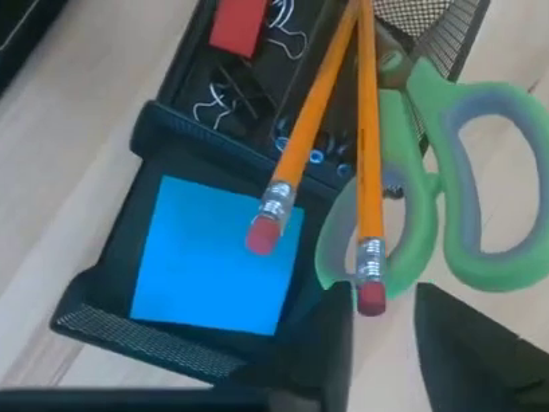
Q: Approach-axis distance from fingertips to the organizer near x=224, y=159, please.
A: Something like 117 mm.
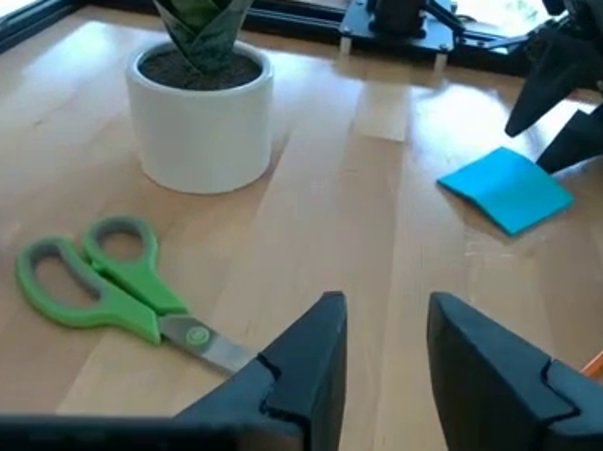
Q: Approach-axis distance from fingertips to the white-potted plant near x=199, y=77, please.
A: Something like 250 mm.
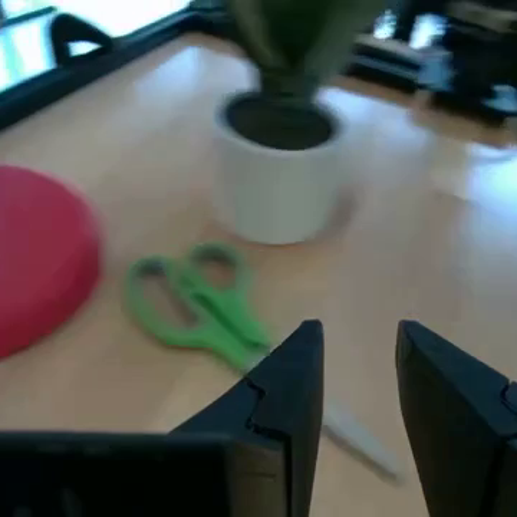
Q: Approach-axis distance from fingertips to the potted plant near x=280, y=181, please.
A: Something like 195 mm.
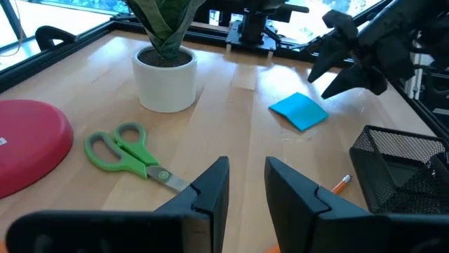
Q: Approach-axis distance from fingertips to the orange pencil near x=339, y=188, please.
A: Something like 139 mm.
